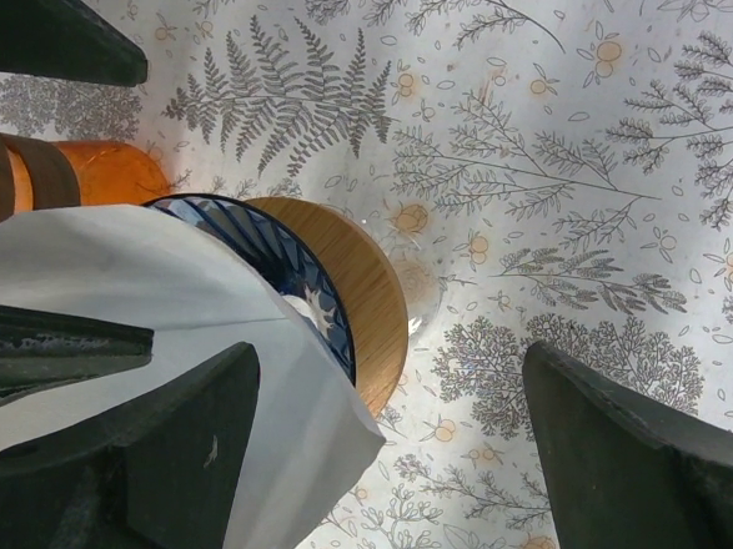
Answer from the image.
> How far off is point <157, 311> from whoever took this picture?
147 millimetres
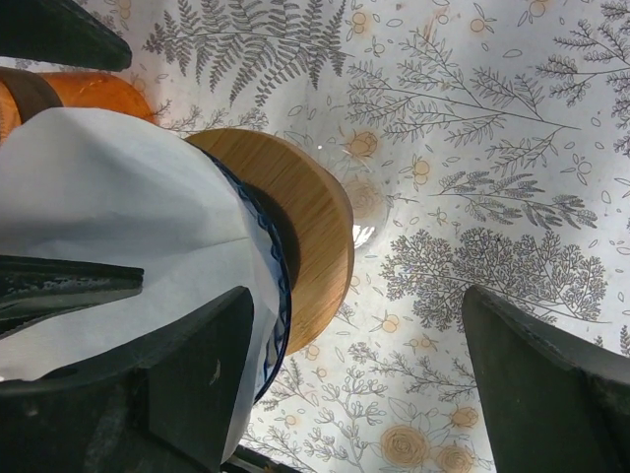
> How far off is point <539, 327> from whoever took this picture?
96 millimetres
